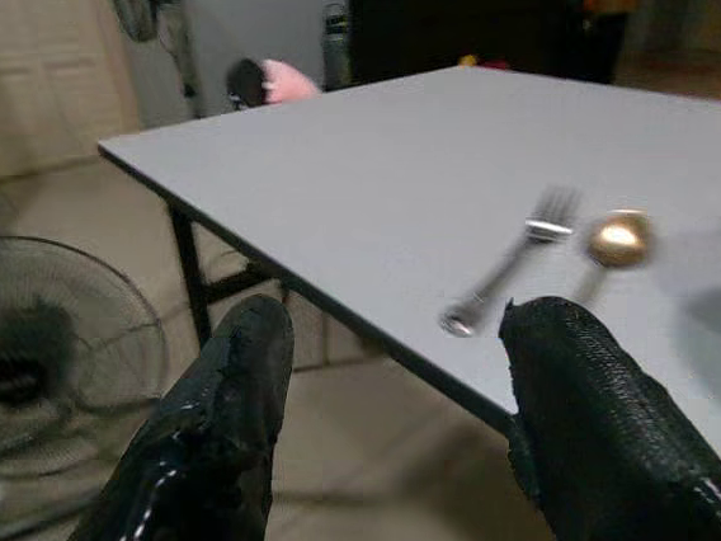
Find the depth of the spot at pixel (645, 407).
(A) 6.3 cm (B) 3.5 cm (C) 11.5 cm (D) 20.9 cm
(A)
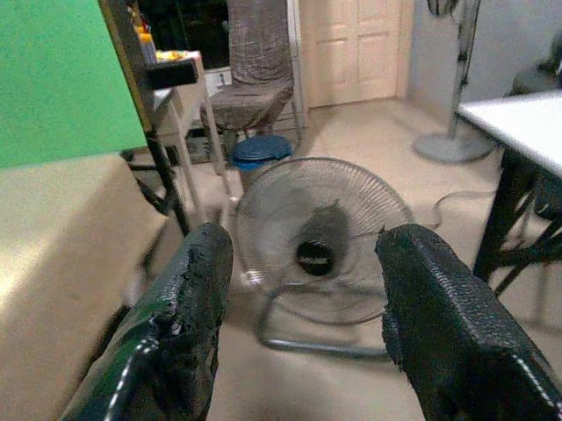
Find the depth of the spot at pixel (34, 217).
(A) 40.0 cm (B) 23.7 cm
(A)
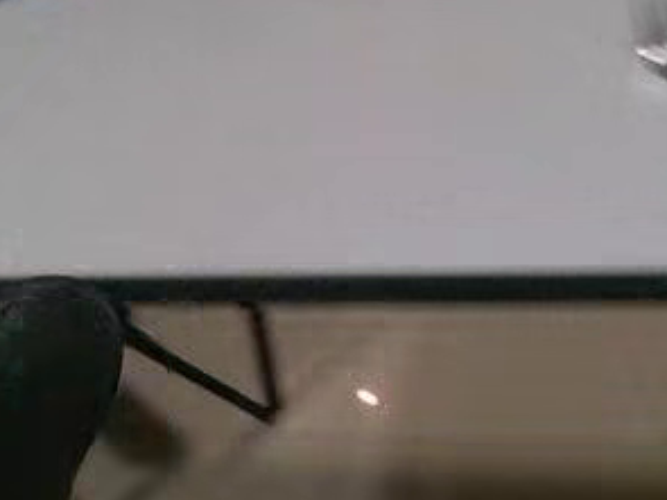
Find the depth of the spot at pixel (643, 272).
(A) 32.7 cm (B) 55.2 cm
(A)
